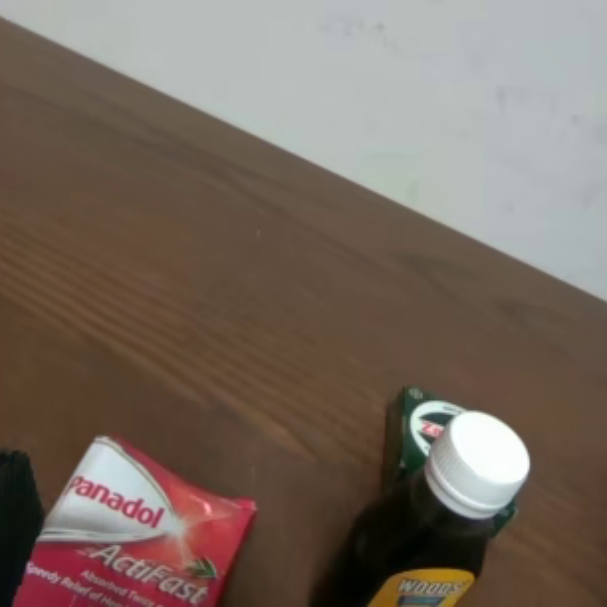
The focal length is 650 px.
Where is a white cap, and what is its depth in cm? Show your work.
Location: (479, 461)
Edge pixels: (446, 506), (507, 425)
Size in pixels = √((507 − 446)² + (506 − 425)²) = 101 px
True size ≈ 3.4 cm
Distance = focal length × true size ÷ size in pixels = 650 × 3.4 ÷ 101 = 21.9 cm
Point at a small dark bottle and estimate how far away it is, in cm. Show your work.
Location: (413, 550)
Edge pixels: (379, 497), (482, 560)
Size in pixels = √((482 − 379)² + (560 − 497)²) = 121 px
True size ≈ 4.0 cm
Distance = focal length × true size ÷ size in pixels = 650 × 4.0 ÷ 121 = 21.5 cm
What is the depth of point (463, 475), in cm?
20.3
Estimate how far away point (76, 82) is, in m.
0.602
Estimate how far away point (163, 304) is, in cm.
38.7
